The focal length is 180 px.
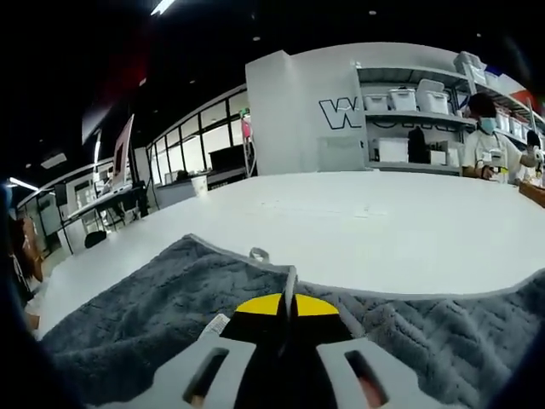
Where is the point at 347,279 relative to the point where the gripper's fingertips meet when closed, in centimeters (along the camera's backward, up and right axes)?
(-2.7, -0.7, 5.0)

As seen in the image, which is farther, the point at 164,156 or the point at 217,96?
the point at 164,156

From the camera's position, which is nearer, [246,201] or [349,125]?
[246,201]

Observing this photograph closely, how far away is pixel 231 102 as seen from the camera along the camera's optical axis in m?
3.295

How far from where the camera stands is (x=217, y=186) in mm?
2318

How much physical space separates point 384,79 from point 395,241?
8.157 feet

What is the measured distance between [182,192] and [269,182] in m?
1.917

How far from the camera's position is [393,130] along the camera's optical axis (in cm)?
190.0

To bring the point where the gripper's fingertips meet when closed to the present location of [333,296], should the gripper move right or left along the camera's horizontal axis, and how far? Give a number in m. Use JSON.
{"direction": "right", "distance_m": 0.031}

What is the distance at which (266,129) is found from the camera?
2.454m

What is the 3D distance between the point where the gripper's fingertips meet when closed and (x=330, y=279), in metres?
0.047

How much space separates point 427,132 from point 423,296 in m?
2.697

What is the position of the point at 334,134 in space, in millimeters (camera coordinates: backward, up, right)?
(-2316, 1128, 727)

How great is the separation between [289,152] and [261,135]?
0.512m

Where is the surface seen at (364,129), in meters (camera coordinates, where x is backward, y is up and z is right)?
(-1.575, 0.859, 0.832)

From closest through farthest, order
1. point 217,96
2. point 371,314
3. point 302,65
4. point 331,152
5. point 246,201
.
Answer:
point 371,314
point 246,201
point 331,152
point 302,65
point 217,96

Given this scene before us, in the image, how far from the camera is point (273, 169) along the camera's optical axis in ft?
8.642

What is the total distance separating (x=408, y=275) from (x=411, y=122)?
8.461 feet

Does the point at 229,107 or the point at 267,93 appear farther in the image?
the point at 229,107

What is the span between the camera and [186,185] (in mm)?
2090

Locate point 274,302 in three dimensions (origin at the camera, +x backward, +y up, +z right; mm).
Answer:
(-93, -50, -5)

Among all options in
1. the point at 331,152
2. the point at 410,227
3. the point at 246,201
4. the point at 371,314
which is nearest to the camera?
the point at 371,314

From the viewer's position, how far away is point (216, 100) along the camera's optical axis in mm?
3403

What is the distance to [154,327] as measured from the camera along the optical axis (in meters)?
0.096

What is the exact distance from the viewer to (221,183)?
2.387 m

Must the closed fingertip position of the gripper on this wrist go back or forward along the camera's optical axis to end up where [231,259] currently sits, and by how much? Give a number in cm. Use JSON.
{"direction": "forward", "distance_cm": 6.3}

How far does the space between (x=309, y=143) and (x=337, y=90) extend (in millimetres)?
924
